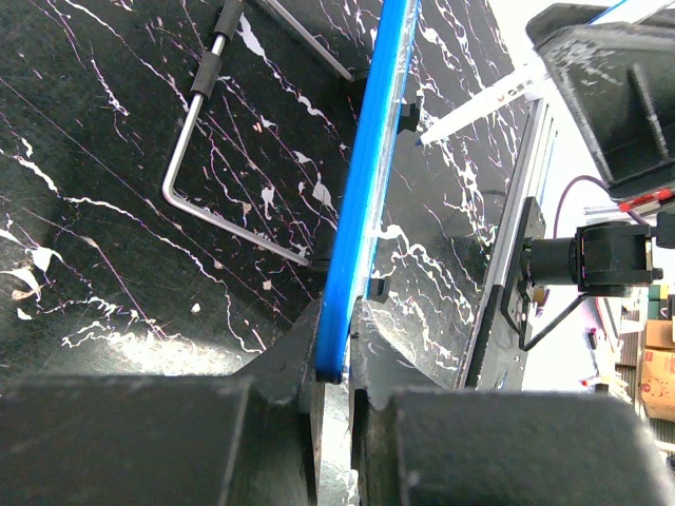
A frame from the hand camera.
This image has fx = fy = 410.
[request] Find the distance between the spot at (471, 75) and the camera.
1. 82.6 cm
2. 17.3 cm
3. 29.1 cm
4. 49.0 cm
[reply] 4
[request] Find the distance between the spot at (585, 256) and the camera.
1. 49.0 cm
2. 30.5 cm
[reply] 1
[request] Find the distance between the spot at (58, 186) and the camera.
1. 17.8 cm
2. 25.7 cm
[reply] 1
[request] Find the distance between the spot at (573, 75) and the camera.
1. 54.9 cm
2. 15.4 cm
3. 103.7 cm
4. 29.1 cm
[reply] 2
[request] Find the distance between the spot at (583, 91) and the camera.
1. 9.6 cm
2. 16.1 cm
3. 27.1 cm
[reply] 2
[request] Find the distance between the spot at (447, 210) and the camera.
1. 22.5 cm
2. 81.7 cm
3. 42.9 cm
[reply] 3
